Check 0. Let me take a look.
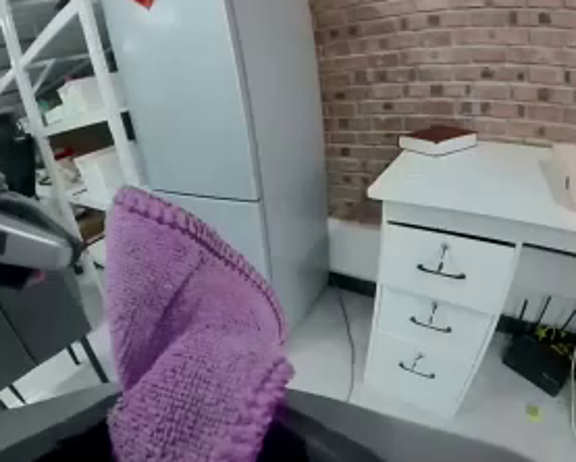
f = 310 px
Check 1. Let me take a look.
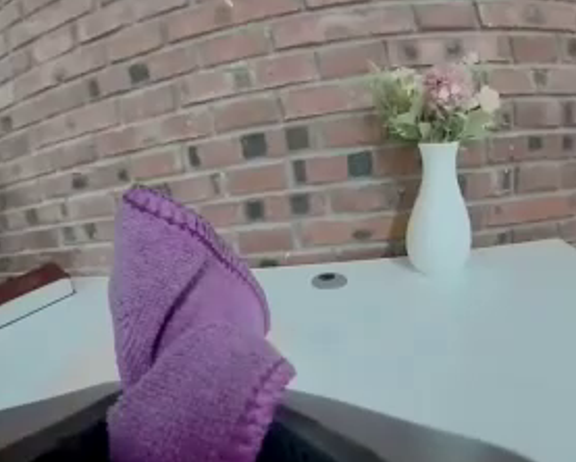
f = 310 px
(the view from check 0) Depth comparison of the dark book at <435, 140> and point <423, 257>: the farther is the dark book at <435, 140>.
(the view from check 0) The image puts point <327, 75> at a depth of 50.5 inches.
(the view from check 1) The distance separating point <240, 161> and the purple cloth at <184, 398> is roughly 21.1 inches.
